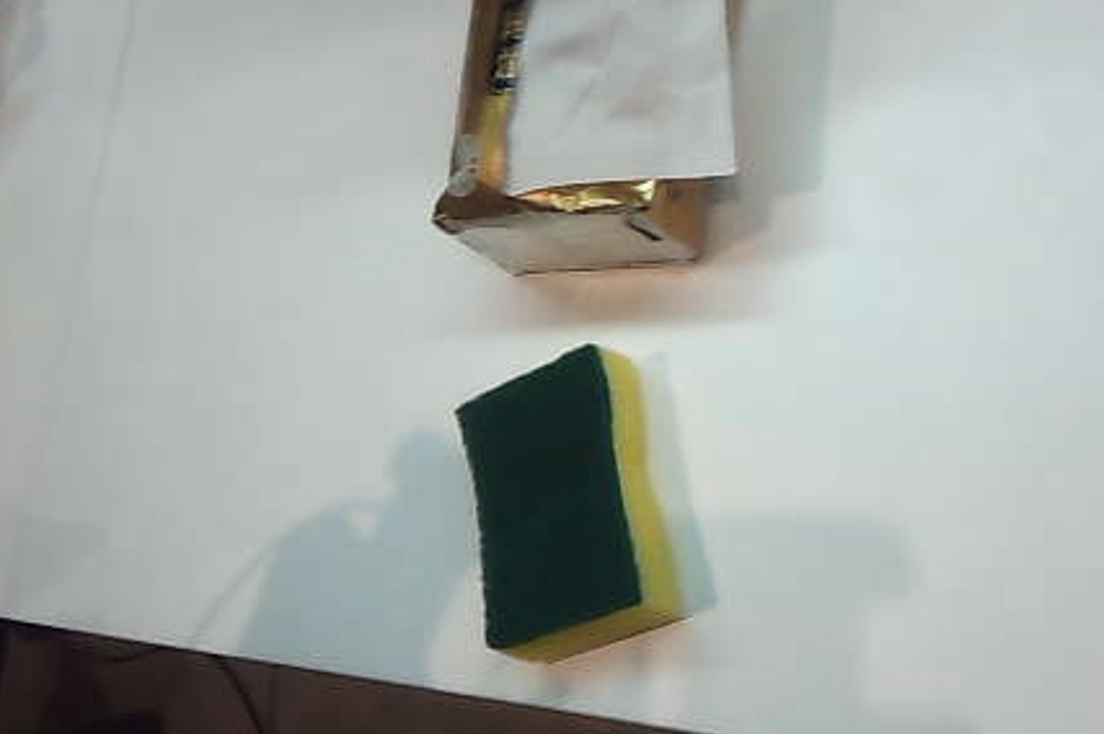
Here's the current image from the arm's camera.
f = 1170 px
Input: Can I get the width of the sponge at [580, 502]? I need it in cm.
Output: 7.4 cm
